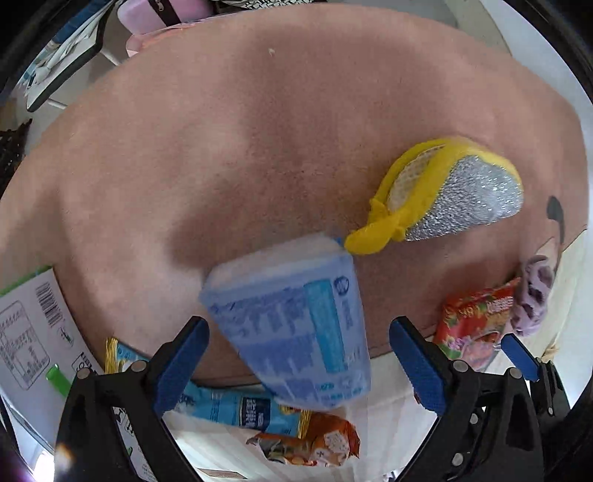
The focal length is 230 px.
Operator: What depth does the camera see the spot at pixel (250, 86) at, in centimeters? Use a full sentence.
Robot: Measured from the camera, the spot at pixel (250, 86) is 8.6 cm away.
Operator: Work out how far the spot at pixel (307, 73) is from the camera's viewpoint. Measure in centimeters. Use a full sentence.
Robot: Measured from the camera, the spot at pixel (307, 73) is 8.7 cm away.
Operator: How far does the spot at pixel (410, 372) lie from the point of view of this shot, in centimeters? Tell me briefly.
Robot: The depth at the spot at pixel (410, 372) is 8.3 cm.
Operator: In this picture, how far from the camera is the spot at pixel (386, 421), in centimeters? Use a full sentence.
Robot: The range from the camera to the spot at pixel (386, 421) is 16.9 cm.
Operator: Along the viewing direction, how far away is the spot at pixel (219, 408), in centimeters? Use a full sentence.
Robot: The spot at pixel (219, 408) appears at a camera distance of 12.4 cm.
